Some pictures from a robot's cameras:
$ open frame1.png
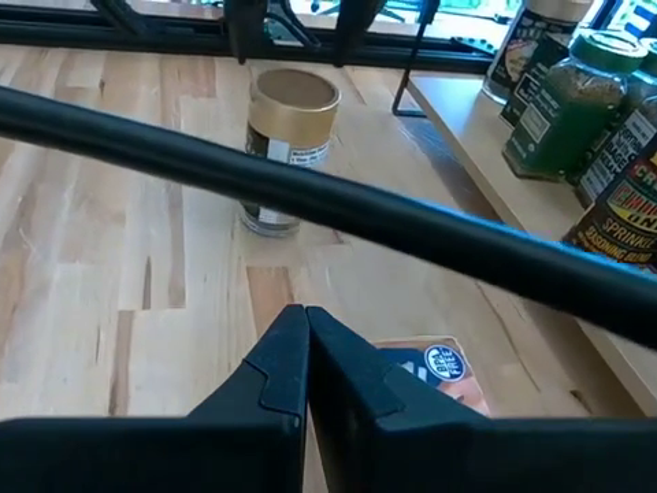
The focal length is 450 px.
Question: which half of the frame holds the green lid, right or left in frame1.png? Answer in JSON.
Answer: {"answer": "right"}

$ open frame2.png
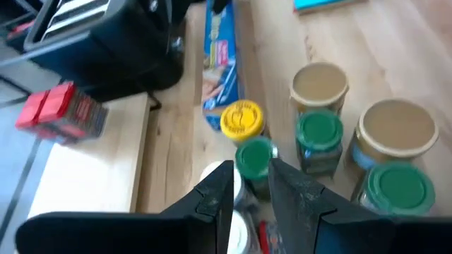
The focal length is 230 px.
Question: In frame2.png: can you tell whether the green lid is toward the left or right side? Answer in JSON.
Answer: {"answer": "right"}

